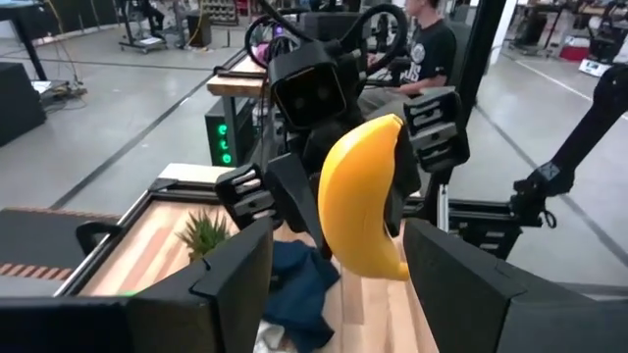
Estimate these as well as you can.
(1) how far is the banana at pixel (358, 196) away from the gripper tips
I need it in centimeters. Digits only.
Solution: 3.4
